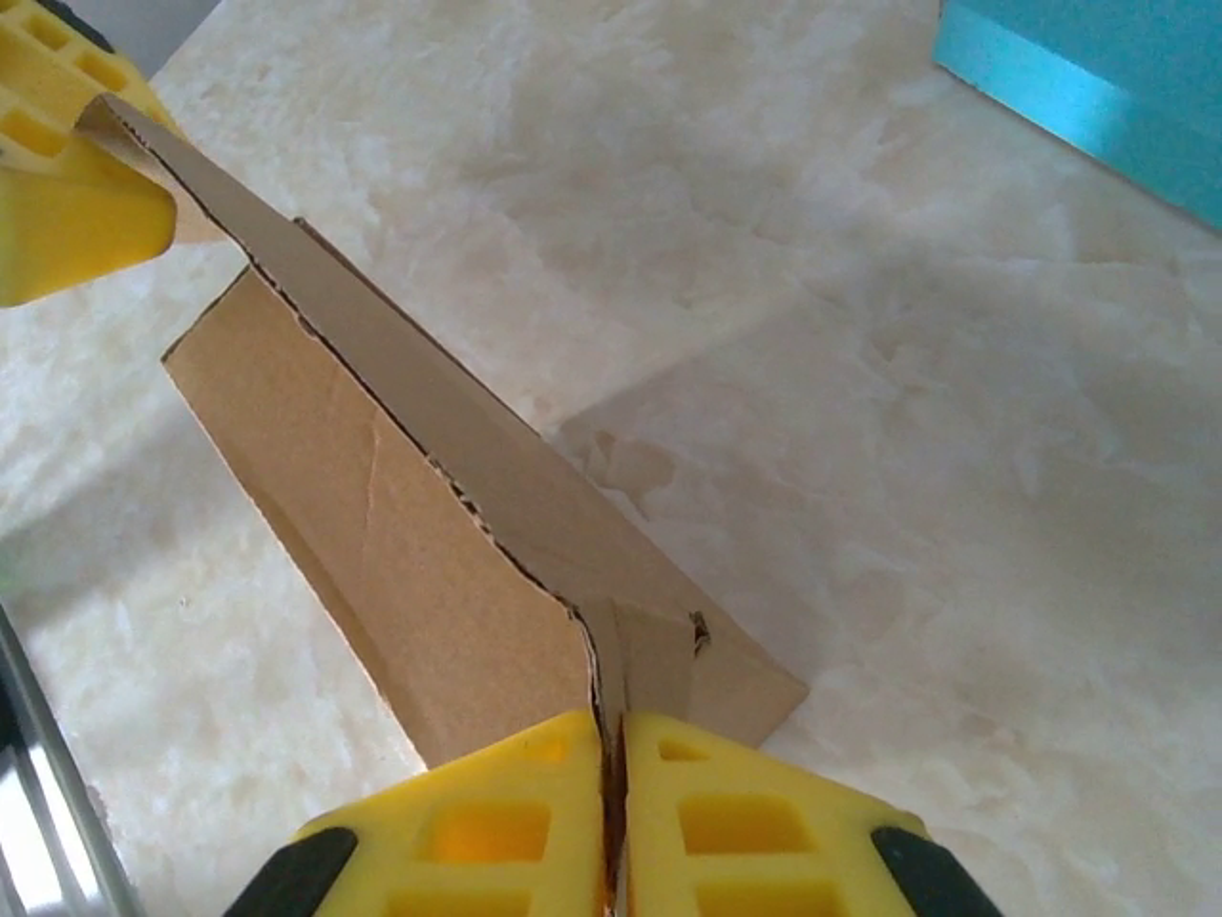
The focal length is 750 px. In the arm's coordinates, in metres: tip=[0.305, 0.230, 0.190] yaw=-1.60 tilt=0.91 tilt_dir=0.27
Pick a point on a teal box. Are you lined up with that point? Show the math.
Teal box: at (1117, 77)
Where the gripper would land if lowered vertically: (803, 771)
Offset right in the picture ≈ 0.135 m
Offset up in the picture ≈ 0.219 m
Picture right, in the arm's axes = (cos(yaw), sin(yaw)) = (cos(-1.60), sin(-1.60)) = (-0.029, -1.000)
Picture up, in the arm's axes = (-sin(yaw), cos(yaw)) = (1.000, -0.029)
Move = offset right × picture right + offset up × picture up = 0.135 × (-0.029, -1.000) + 0.219 × (1.000, -0.029) = (0.215, -0.141) m
New position = tip + move = (0.305, 0.230) + (0.215, -0.141) = (0.520, 0.089) m
Length of the move = √(0.215² + (-0.141)²) = 0.257 m
Lined up (within 0.02 m)? 0.257 ≥ 0.02, so no
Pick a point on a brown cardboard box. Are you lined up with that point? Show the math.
Brown cardboard box: at (451, 543)
Where the gripper would land if lowered vertically: (803, 771)
Offset right in the picture ≈ -0.042 m
Offset up in the picture ≈ 0.038 m
Picture right, in the arm's axes = (cos(yaw), sin(yaw)) = (cos(-1.60), sin(-1.60)) = (-0.029, -1.000)
Picture up, in the arm's axes = (-sin(yaw), cos(yaw)) = (1.000, -0.029)
Move = offset right × picture right + offset up × picture up = -0.042 × (-0.029, -1.000) + 0.038 × (1.000, -0.029) = (0.039, 0.041) m
New position = tip + move = (0.305, 0.230) + (0.039, 0.041) = (0.344, 0.271) m
Length of the move = √(0.039² + 0.041²) = 0.057 m
Lined up (within 0.02 m)? 0.057 ≥ 0.02, so no
